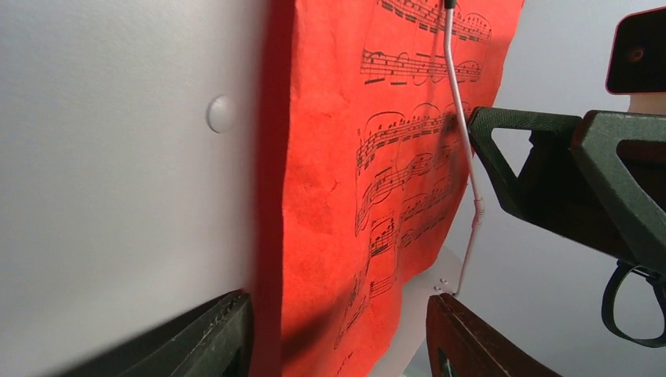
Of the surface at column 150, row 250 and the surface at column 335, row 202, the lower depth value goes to the surface at column 150, row 250.
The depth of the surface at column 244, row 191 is 0.079 m.
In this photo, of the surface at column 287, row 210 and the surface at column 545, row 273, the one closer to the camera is the surface at column 287, row 210.
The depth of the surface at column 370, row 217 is 0.124 m.
